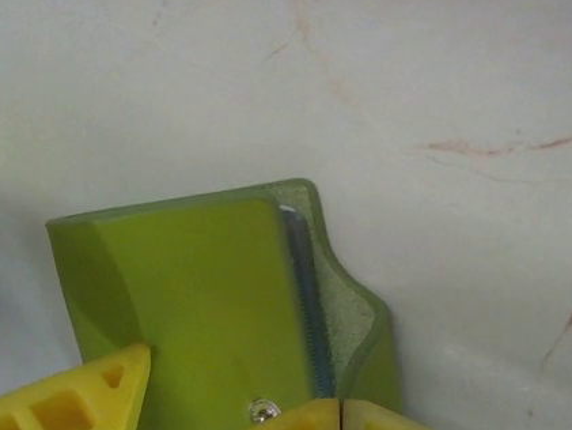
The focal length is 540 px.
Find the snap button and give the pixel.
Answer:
[260,410]

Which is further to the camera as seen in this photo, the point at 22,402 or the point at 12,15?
the point at 12,15

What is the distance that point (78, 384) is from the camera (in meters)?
0.12

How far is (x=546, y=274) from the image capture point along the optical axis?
10.0 centimetres

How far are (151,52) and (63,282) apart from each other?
6.4 centimetres

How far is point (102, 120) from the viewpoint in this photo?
150 mm

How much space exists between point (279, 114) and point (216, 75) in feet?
0.06

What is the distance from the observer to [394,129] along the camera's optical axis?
0.11m

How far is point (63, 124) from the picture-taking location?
0.16 m

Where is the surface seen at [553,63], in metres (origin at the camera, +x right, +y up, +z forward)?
(0.048, 0.027, 0.093)

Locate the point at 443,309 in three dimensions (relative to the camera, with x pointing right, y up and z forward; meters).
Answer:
(0.034, -0.020, 0.112)

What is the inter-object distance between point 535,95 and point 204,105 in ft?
0.25

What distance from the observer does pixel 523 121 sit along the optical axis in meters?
0.10

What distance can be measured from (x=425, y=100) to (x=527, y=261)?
0.04 metres

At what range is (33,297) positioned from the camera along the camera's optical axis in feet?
0.60

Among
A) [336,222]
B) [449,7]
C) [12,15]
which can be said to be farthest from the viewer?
[12,15]

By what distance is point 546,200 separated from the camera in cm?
9.7

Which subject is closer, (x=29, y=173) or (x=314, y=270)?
(x=314, y=270)
